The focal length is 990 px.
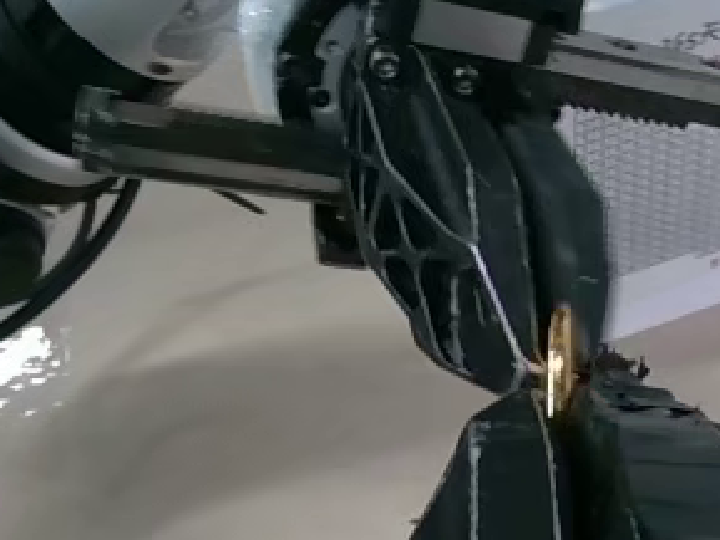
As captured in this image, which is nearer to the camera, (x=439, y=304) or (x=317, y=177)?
(x=439, y=304)

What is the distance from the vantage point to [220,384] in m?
0.385

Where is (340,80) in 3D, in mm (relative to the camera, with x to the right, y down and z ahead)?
(-3, -32, 171)

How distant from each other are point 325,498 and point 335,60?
191 mm

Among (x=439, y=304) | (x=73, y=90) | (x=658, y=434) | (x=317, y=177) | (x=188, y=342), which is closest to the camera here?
(x=658, y=434)

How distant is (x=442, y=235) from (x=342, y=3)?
0.066 meters

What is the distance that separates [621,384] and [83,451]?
31.5 centimetres

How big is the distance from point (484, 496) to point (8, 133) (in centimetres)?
25.0

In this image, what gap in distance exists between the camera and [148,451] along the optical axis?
36.4 centimetres

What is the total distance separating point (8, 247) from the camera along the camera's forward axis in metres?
0.308

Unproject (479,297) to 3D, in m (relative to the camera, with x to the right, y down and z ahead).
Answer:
(0.015, 0.003, 0.119)

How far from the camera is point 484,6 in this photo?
160 mm

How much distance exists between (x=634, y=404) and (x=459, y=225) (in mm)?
49

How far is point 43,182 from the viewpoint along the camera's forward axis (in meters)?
0.302

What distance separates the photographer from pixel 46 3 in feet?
0.886

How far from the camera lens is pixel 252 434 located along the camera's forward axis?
0.361 meters

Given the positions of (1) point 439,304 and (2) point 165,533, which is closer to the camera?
(1) point 439,304

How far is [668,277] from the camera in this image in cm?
36.1

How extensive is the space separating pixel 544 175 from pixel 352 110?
1.46 inches

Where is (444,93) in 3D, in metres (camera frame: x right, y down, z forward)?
(0.013, -0.027, 0.152)

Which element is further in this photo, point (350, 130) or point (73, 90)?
point (73, 90)

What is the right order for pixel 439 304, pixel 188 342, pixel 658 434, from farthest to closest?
1. pixel 188 342
2. pixel 439 304
3. pixel 658 434

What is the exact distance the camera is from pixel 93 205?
13.83 inches
